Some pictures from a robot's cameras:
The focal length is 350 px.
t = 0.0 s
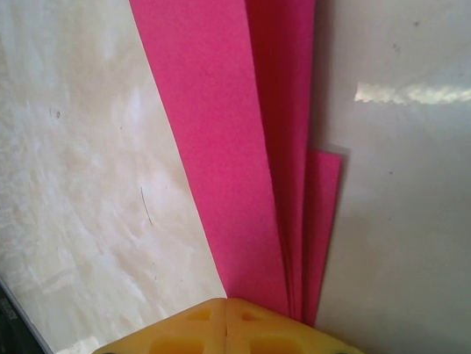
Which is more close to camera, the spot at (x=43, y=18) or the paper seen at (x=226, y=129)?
The paper seen at (x=226, y=129)

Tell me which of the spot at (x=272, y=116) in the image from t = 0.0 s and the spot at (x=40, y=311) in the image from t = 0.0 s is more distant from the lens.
The spot at (x=40, y=311) in the image from t = 0.0 s

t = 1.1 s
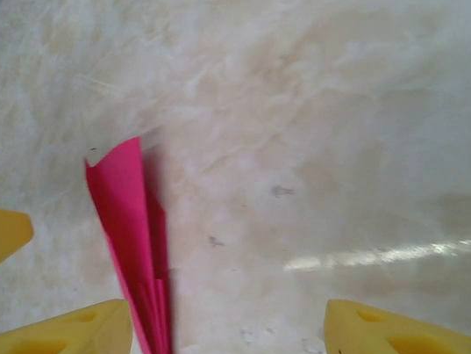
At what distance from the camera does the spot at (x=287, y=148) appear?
Around 180 mm

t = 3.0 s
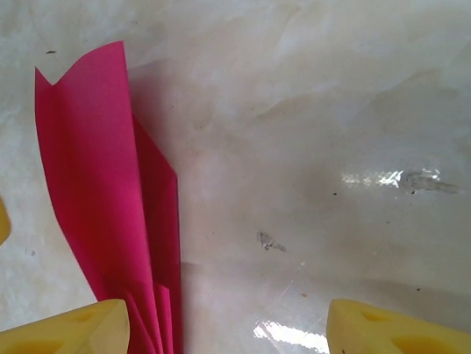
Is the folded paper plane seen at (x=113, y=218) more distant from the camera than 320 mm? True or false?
False

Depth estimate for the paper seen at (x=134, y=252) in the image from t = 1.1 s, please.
Around 231 mm

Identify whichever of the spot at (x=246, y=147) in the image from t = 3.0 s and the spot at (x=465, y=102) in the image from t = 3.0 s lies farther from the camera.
The spot at (x=246, y=147) in the image from t = 3.0 s

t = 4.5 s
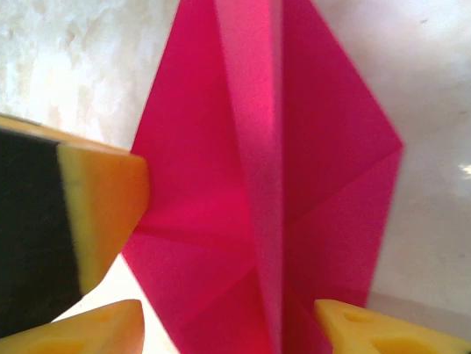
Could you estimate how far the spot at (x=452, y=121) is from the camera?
Around 80 mm

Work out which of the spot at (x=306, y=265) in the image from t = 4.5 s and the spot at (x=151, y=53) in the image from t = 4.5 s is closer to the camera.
The spot at (x=306, y=265) in the image from t = 4.5 s

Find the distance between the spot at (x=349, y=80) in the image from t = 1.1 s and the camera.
Around 165 mm

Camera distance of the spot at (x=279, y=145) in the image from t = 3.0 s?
Around 121 mm

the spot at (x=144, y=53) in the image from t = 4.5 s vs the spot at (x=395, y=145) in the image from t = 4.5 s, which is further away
The spot at (x=144, y=53) in the image from t = 4.5 s

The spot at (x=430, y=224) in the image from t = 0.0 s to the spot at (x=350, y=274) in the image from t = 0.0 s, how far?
Around 18 mm

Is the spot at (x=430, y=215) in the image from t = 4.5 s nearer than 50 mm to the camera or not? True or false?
False

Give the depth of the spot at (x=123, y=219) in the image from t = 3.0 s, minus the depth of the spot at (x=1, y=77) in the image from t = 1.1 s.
-400 mm

